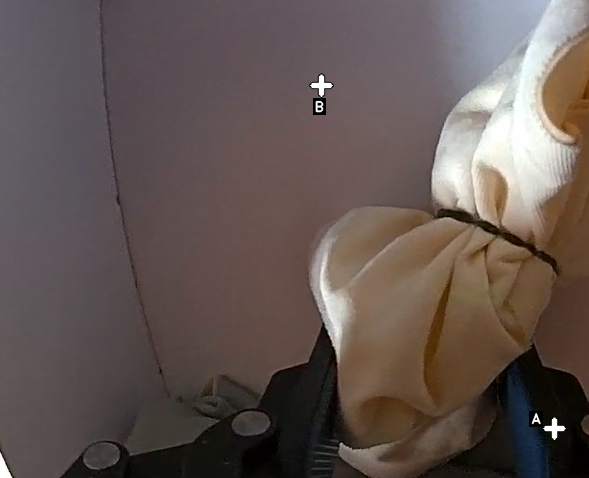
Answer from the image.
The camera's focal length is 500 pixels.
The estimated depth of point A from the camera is 0.073 metres.
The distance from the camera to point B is 0.165 metres.
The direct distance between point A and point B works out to 0.130 metres.
